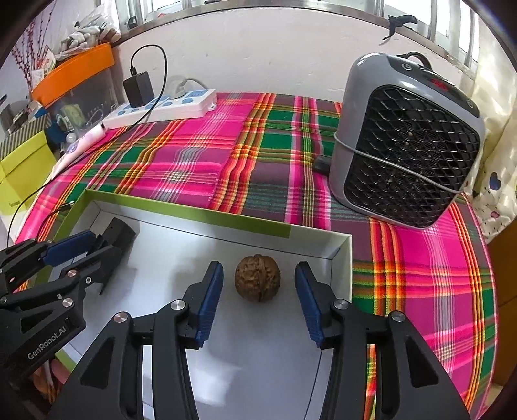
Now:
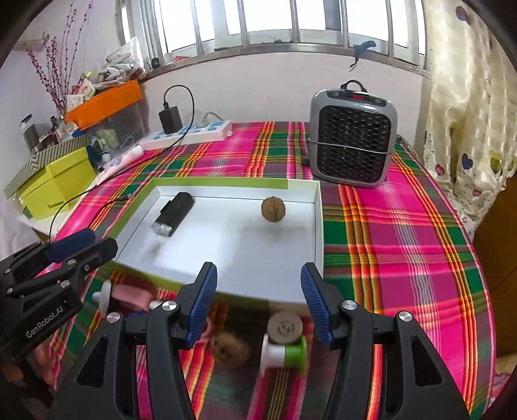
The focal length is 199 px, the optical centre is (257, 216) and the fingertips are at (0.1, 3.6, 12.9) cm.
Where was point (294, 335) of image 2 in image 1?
out of view
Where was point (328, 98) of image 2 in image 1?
[391, 71]
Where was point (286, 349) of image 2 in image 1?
out of view
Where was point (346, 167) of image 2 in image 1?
[392, 201]
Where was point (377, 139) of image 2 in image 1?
[455, 169]
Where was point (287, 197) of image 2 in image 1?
[285, 248]
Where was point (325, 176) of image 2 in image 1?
[353, 206]
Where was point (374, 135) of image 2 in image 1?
[452, 162]
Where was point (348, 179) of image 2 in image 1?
[389, 218]
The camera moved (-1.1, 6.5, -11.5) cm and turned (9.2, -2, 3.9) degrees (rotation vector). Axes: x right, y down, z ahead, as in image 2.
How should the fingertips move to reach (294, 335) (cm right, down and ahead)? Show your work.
Same point in image 1: out of view, so can't triangulate
Depth by eye ≈ 12.5 cm
Right of the camera ≈ 2.7 cm
Down from the camera ≈ 8.6 cm
Offset = (right, down, depth) − fingertips = (2.7, 8.6, 12.5) − (0.1, 3.6, 12.9) = (2.6, 5.0, -0.4) cm
Between the fingers? no
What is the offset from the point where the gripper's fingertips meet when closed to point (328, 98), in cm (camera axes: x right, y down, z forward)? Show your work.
Same point in image 1: (391, 71)
Lens distortion: too large to triangulate
Depth by eye ≈ 19.4 cm
Right of the camera ≈ 8.3 cm
Down from the camera ≈ -13.9 cm
Offset = (right, down, depth) − fingertips = (8.3, -13.9, 19.4) − (0.1, 3.6, 12.9) = (8.2, -17.5, 6.5) cm
Between the fingers? no
